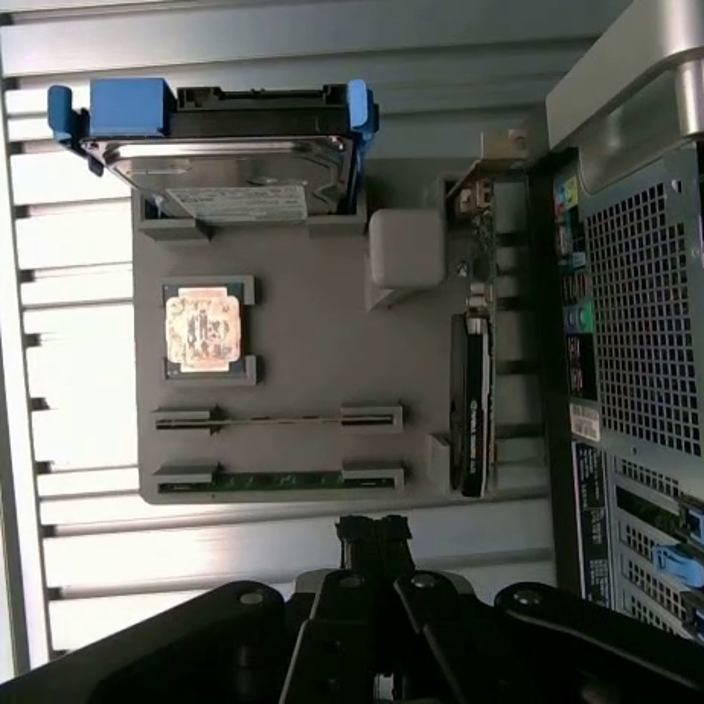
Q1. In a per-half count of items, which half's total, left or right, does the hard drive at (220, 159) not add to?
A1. right

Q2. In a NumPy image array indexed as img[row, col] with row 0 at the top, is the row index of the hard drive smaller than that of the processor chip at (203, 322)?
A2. yes

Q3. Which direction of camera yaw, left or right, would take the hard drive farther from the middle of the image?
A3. right

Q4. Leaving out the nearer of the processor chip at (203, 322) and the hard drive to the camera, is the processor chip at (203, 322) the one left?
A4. yes

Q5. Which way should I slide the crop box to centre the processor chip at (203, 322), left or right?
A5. left

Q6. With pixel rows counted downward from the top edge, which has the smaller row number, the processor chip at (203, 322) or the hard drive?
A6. the hard drive

